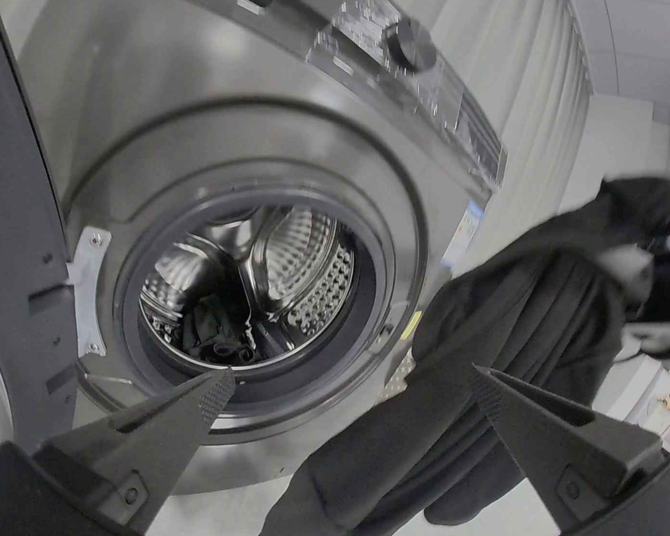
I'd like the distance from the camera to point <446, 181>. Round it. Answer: About 30 cm.
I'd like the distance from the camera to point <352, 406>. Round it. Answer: About 47 cm.
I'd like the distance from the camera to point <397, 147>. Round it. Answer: About 24 cm.
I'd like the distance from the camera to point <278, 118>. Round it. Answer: About 18 cm.
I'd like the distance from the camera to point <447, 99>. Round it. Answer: About 24 cm.
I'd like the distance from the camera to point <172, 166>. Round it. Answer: About 17 cm.
